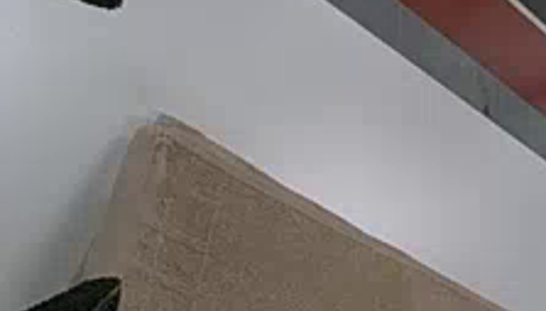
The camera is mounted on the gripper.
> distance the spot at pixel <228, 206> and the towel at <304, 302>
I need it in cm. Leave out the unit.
8.1
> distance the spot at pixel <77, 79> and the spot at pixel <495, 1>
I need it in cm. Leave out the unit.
306.3
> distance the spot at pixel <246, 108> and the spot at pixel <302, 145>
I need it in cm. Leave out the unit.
5.4
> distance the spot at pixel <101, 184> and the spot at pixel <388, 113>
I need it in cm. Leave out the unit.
28.3
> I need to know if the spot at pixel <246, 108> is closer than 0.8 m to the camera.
yes
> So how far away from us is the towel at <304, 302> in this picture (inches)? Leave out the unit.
13.9
